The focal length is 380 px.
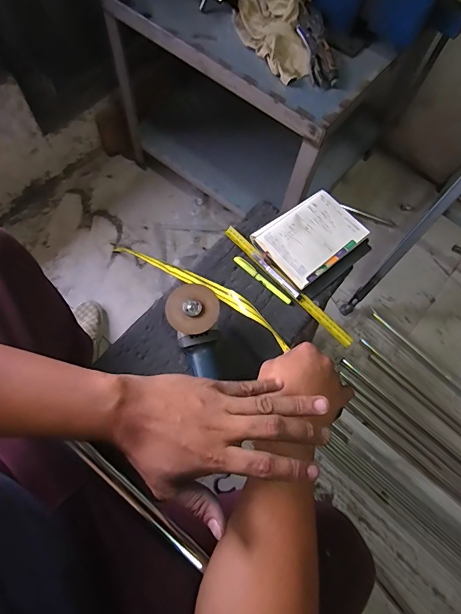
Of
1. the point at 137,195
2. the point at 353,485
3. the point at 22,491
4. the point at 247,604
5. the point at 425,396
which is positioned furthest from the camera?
the point at 137,195

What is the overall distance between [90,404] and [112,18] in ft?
2.975

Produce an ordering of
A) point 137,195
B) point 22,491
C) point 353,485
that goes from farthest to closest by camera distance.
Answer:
point 137,195 > point 353,485 > point 22,491

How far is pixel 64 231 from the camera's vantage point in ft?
4.009

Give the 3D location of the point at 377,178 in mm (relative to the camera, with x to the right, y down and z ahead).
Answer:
(530, -462, 1359)

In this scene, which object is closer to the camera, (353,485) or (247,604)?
(247,604)

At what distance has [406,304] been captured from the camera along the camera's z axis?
1194 millimetres

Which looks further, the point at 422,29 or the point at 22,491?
the point at 422,29

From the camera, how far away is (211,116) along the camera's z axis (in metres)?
1.252

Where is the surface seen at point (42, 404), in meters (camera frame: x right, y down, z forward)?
(-0.159, 0.082, 0.321)

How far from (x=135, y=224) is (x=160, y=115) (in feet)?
1.265

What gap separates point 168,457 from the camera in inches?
13.16

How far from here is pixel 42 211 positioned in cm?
123.8

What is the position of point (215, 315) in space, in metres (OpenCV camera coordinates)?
(-0.024, 0.014, 0.623)

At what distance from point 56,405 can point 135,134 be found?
1.092 meters

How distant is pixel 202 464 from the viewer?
330mm

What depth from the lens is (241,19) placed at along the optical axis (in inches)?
31.33

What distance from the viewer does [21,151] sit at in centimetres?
111.3

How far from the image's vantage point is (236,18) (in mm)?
804

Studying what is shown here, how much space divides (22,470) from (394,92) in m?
1.258

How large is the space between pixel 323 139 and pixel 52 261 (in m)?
0.884

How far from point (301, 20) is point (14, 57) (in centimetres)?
78.9

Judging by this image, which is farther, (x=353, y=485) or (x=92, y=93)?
(x=92, y=93)
